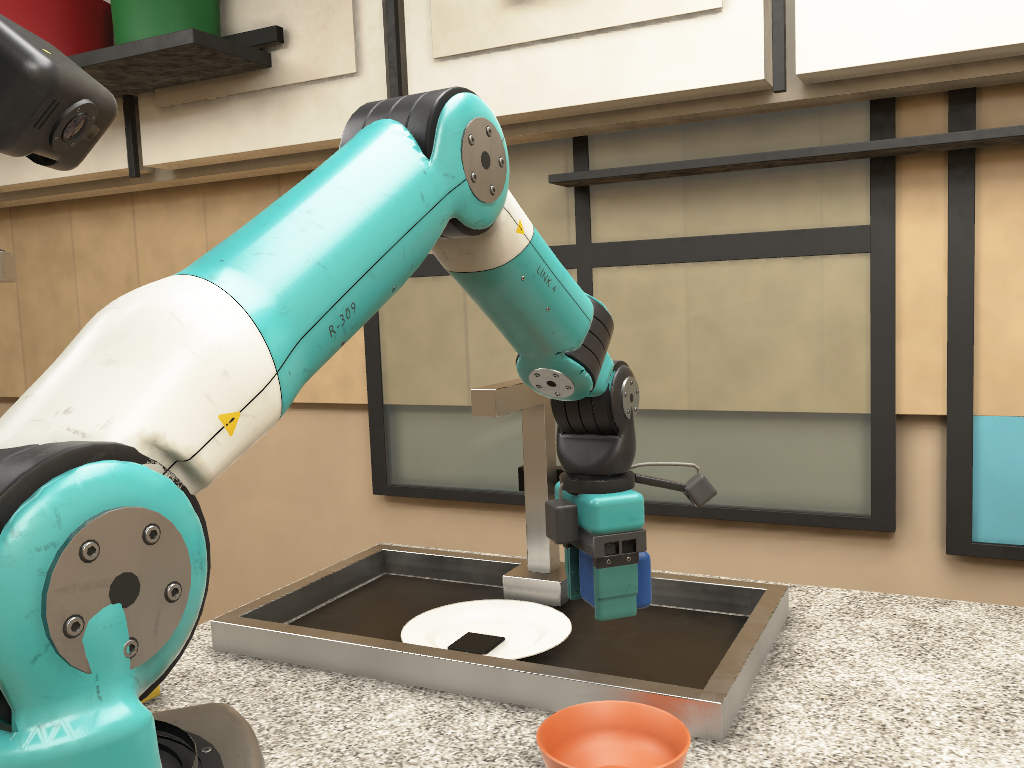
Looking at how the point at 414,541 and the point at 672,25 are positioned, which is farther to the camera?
the point at 414,541

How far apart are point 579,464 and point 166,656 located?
50.2cm

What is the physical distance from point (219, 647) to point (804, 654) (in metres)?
0.807

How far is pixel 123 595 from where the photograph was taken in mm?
345

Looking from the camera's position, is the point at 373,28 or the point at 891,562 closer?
the point at 891,562

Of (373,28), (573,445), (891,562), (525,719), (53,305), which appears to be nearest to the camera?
(573,445)

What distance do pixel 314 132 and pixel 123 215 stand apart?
3.192 ft

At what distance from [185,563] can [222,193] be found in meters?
2.562

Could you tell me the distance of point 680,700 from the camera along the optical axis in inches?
38.94

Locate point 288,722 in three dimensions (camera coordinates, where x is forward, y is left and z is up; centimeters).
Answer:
(106.4, 26.2, -39.7)

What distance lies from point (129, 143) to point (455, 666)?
2064 mm

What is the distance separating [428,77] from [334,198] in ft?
5.823

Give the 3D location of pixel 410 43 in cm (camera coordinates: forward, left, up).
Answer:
(216.6, 24.2, 81.3)

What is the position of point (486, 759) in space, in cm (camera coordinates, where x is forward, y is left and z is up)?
(96.0, 2.7, -39.7)

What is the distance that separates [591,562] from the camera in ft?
2.769

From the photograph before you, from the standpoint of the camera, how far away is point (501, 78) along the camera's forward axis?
6.796ft

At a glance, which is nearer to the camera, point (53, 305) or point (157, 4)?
point (157, 4)

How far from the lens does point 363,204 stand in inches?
19.77

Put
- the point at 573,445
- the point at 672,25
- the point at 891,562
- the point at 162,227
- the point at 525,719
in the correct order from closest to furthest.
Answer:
the point at 573,445
the point at 525,719
the point at 672,25
the point at 891,562
the point at 162,227

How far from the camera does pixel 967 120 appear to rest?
1842 mm

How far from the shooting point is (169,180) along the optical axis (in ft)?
8.813

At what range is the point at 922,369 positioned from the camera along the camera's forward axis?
1933 mm

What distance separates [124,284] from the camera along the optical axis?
2958mm
